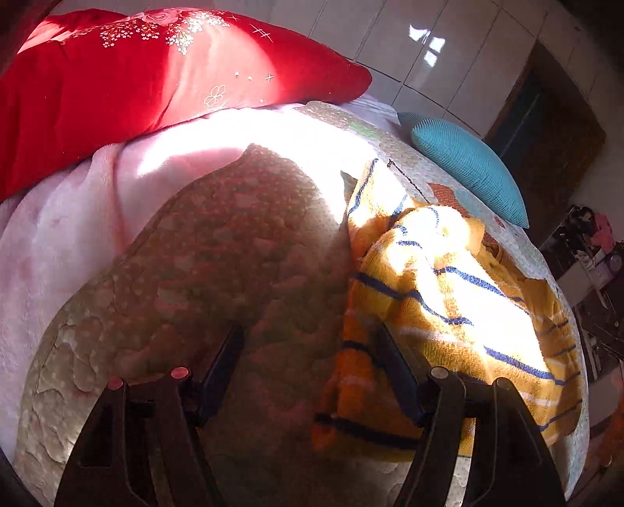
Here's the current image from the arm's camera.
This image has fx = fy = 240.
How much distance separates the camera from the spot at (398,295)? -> Somewhere near 0.126 m.
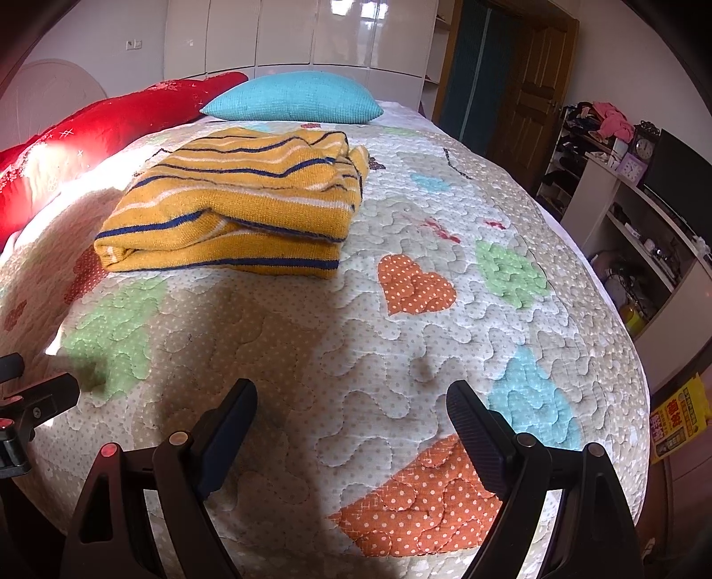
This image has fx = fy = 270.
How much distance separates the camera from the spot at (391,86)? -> Somewhere near 1.562 m.
